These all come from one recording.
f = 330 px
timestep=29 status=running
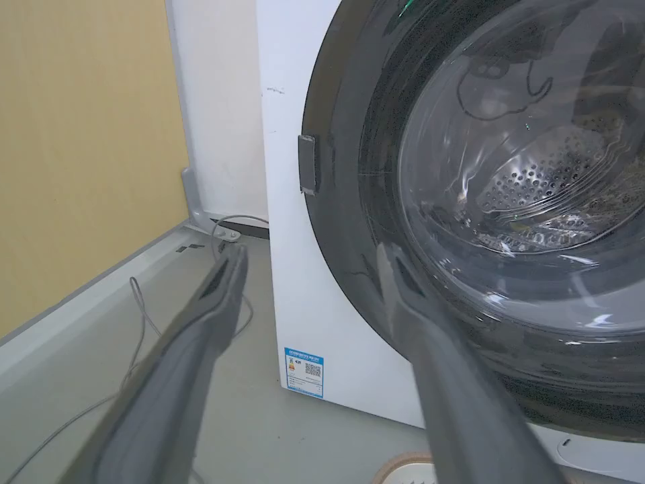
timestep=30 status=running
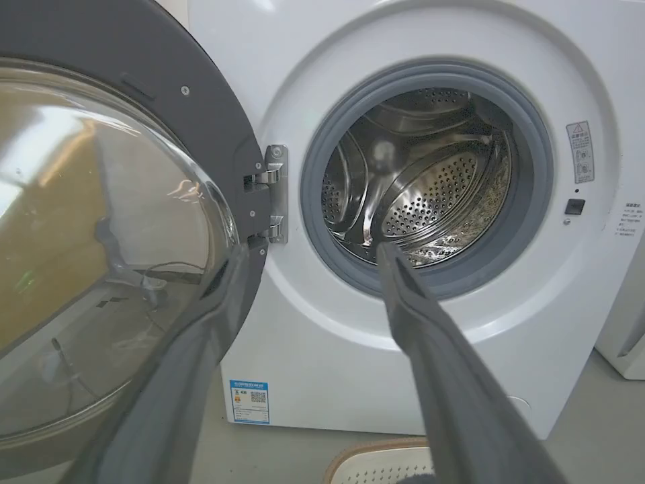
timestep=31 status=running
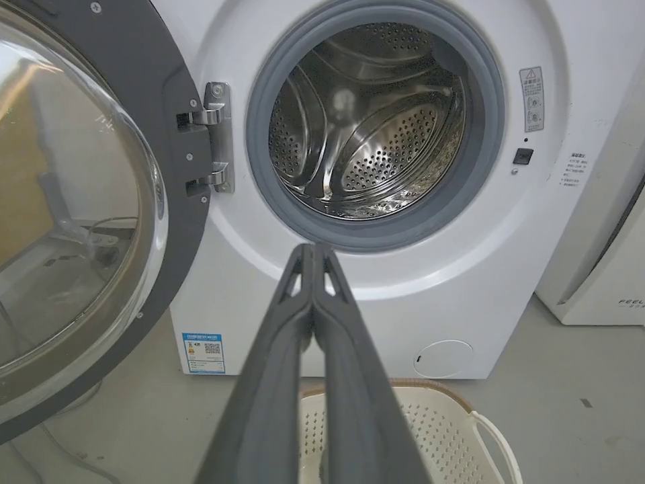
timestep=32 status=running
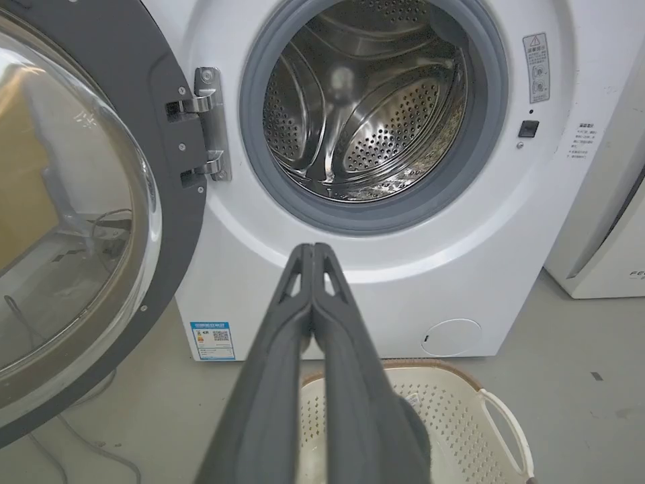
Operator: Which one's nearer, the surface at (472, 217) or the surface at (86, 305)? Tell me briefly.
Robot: The surface at (86, 305), I think.
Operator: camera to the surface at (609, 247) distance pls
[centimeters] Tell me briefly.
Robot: Close to 73.2 cm.
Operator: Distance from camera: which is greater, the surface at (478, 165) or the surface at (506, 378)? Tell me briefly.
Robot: That would be the surface at (506, 378).
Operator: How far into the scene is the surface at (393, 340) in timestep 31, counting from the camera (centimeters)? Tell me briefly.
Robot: 59.6 cm from the camera.
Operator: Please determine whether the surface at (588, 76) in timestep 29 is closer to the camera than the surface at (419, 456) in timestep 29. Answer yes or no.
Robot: Yes
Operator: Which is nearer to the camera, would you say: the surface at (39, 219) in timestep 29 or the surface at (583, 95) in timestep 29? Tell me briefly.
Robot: Going with the surface at (583, 95) in timestep 29.
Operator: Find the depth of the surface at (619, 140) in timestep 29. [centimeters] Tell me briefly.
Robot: 31.5 cm from the camera.
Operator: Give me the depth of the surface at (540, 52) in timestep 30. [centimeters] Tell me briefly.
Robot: The depth is 36.4 cm.
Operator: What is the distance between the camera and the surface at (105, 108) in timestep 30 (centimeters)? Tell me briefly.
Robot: 23.7 cm from the camera.
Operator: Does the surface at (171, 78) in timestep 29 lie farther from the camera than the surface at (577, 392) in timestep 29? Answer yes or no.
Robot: Yes
